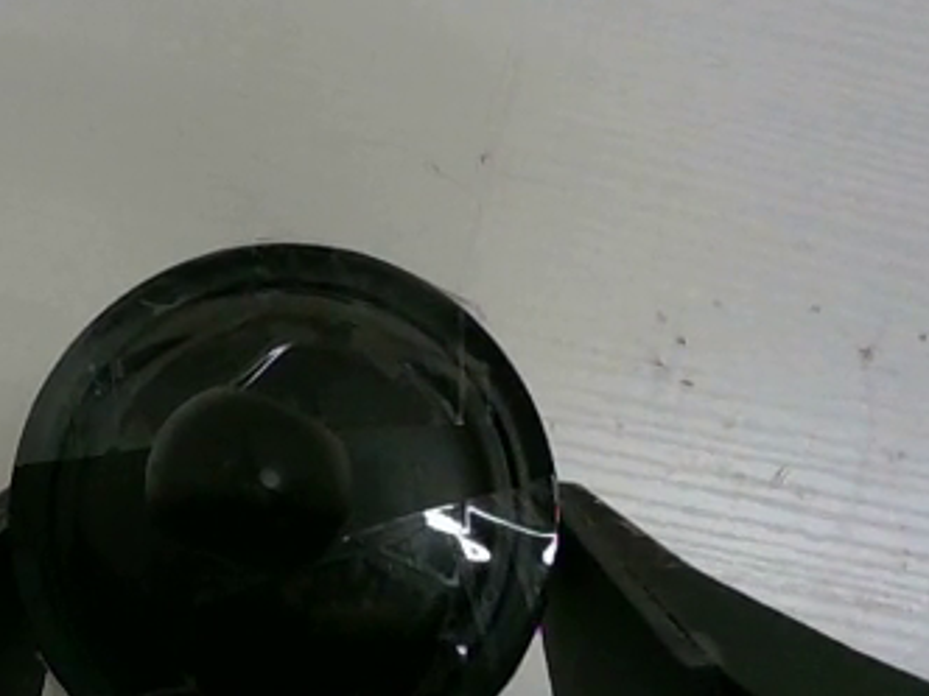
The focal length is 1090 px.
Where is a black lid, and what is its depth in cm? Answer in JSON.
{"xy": [275, 512], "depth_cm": 10.4}
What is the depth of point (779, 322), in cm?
23.5
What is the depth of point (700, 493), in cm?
22.9
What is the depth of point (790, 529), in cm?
22.7
